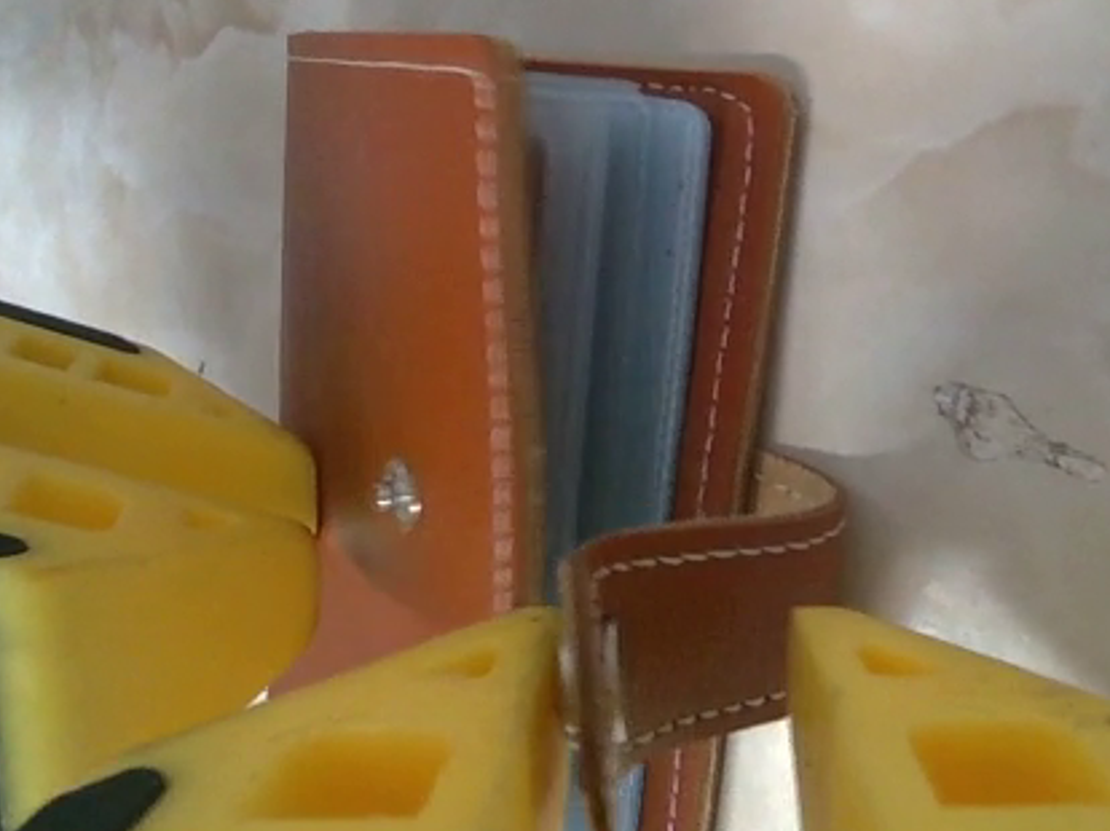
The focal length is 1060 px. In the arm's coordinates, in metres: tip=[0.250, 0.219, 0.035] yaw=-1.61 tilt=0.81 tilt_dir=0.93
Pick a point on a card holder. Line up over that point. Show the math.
Card holder: at (422, 148)
Where the gripper would land: (683, 659)
Error right in the picture ≈ -0.033 m
Error up in the picture ≈ 0.047 m
Picture right, in the arm's axes = (cos(yaw), sin(yaw)) = (cos(-1.61), sin(-1.61)) = (-0.039, -0.999)
Picture up, in the arm's axes = (-sin(yaw), cos(yaw)) = (0.999, -0.039)
Move = error right × picture right + error up × picture up = -0.033 × (-0.039, -0.999) + 0.047 × (0.999, -0.039) = (0.048, 0.031) m
Goal = tip + move = (0.250, 0.219) + (0.048, 0.031) = (0.298, 0.250) m
Distance to move = √(0.048² + 0.031²) = 0.057 m
Lined up to begin with (within 0.02 m)? 0.057 ≥ 0.02, so no
